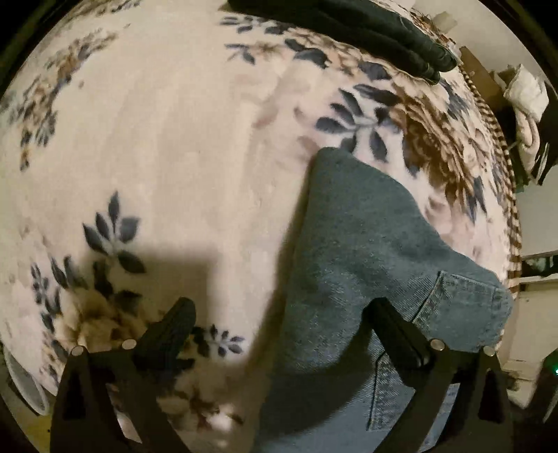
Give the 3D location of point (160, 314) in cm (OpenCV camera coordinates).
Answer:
(-6.8, 4.4, 9.9)

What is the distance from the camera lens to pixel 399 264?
0.109m

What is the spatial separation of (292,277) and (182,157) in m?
0.092

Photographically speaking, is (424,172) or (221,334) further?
(424,172)

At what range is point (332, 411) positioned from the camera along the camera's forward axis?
3.45 inches

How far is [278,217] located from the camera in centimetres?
11.9

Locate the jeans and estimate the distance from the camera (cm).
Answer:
(366, 244), 10.6 cm

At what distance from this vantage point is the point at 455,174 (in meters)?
0.165

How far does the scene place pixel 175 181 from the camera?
10.7cm

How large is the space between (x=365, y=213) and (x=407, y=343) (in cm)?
7.2

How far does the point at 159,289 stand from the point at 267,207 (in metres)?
0.076

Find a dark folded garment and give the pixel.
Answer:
[366, 31]

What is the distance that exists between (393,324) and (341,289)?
0.031 metres

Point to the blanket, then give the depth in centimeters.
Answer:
(167, 146), 10.6 centimeters

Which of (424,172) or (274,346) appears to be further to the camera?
(424,172)

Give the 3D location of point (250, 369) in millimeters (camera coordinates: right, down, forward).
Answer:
(-19, 79, 108)

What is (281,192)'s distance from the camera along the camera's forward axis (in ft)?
0.395

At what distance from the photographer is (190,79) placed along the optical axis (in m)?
0.113

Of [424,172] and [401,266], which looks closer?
[401,266]

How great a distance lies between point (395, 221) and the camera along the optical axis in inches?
4.53
